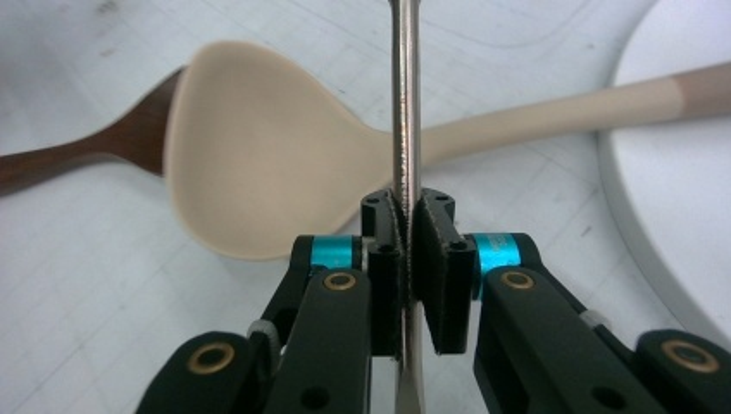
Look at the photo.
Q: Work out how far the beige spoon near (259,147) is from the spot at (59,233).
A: Close to 0.135 metres.
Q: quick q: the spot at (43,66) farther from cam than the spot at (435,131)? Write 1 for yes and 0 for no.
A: 1
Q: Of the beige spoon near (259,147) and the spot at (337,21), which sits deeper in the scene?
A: The spot at (337,21), it's more distant.
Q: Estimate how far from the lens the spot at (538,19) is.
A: About 0.172 metres from the camera.
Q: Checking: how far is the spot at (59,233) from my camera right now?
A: Estimated at 0.199 metres.
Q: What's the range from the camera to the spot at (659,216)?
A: 0.115 metres from the camera.
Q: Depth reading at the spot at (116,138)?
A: Looks like 0.195 metres.
